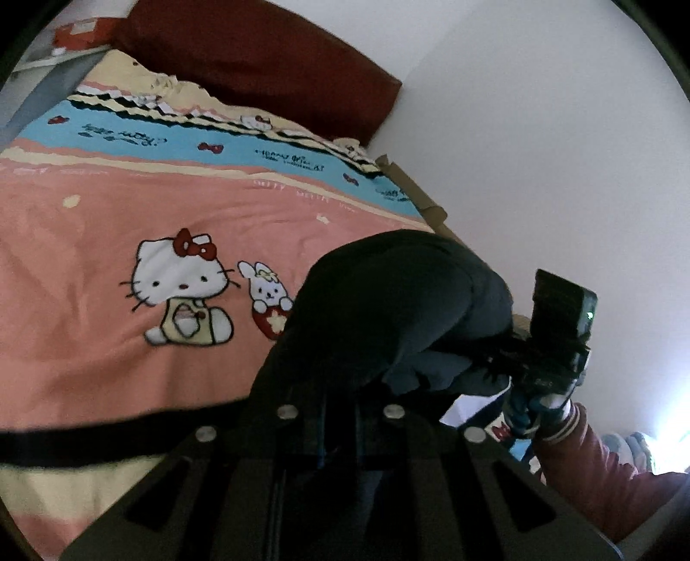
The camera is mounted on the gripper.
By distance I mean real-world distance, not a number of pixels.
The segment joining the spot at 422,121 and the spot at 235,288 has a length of 1.323 meters.
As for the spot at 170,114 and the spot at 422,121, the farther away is the spot at 422,121.
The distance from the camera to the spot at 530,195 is 0.791 meters.
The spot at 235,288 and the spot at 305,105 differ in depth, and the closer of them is the spot at 235,288.
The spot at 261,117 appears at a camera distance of 0.887 meters.
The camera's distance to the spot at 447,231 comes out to 1.058 meters.
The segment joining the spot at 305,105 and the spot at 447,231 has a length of 0.878 meters.
